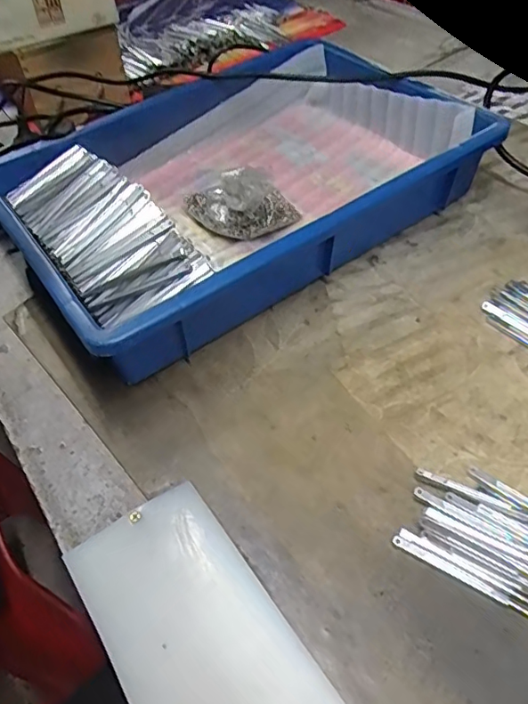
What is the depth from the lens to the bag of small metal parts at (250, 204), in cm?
50.7
